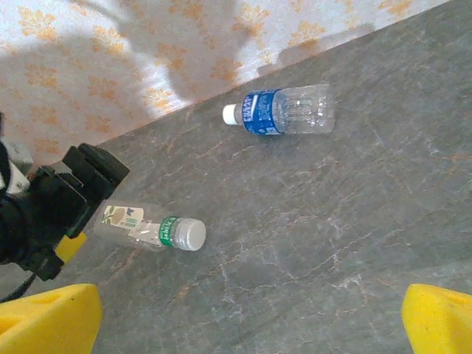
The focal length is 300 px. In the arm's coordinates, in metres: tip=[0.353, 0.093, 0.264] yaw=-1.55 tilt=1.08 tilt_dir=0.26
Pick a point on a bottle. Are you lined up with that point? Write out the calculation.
Bottle: pixel (301, 109)
Where the gripper would land if lowered straight down: (356, 351)
Error right in the image: about -0.011 m
Error up in the image: about 0.269 m
Image right, in the arm's axes = (cos(yaw), sin(yaw)) = (cos(-1.55), sin(-1.55)) = (0.021, -1.000)
Image up, in the arm's axes = (-sin(yaw), cos(yaw)) = (1.000, 0.021)
Move = error right * image right + error up * image up = -0.011 * (0.021, -1.000) + 0.269 * (1.000, 0.021) = (0.269, 0.017) m
Goal = tip + move = (0.353, 0.093) + (0.269, 0.017) = (0.622, 0.110) m
Distance to move = sqrt(0.269^2 + 0.017^2) = 0.270 m
Lined up (within 0.02 m)? 0.270 >= 0.02, so no
